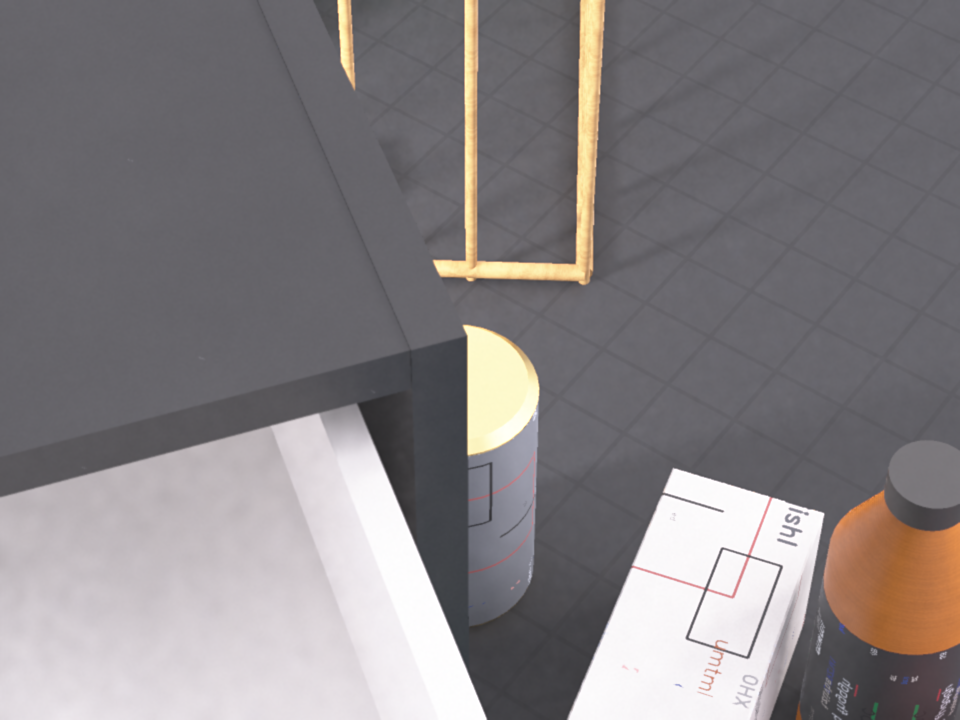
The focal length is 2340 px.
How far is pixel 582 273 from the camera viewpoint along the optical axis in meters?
1.085

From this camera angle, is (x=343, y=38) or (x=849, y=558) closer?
(x=849, y=558)

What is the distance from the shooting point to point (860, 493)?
1011mm

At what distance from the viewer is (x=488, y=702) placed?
94.1 cm

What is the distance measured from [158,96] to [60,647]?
0.395 ft

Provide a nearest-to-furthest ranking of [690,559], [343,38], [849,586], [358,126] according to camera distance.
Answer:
[358,126], [849,586], [690,559], [343,38]

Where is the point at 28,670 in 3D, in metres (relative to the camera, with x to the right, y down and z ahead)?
(-0.097, 0.067, 0.500)

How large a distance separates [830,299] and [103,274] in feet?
2.207

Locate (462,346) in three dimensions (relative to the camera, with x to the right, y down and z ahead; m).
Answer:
(-0.003, -0.003, 0.447)

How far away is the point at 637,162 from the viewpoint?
1.145 meters

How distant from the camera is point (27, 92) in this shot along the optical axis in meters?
0.490

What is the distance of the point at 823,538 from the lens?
995 mm

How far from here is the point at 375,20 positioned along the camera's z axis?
3.980 feet

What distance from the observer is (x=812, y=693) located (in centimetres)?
89.6

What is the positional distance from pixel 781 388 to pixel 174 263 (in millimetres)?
625

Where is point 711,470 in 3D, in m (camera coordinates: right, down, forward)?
(0.101, 0.048, 1.019)

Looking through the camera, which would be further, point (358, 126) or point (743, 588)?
point (743, 588)

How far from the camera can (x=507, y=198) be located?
3.701 feet

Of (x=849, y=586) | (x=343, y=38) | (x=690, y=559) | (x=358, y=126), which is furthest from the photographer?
(x=343, y=38)

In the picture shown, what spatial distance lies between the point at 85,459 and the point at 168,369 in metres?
0.023

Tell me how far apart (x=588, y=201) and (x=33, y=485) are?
636mm

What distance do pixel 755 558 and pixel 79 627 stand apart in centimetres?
43.1

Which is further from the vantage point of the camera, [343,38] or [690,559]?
[343,38]
